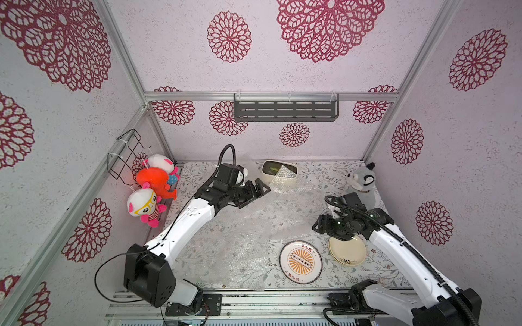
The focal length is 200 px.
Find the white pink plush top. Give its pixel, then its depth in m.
(157, 160), 0.959 m
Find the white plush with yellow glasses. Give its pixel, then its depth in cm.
(143, 202), 80.1 cm
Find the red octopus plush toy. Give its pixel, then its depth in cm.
(147, 175), 90.8 cm
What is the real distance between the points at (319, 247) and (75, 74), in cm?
107.4
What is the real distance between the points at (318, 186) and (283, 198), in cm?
21.3
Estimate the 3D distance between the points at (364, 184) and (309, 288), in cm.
49.4
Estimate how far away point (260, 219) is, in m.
0.983
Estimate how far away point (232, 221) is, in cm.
97.2
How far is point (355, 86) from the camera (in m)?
0.938
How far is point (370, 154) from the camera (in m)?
1.220
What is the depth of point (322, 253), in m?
0.883
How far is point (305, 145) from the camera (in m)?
1.213
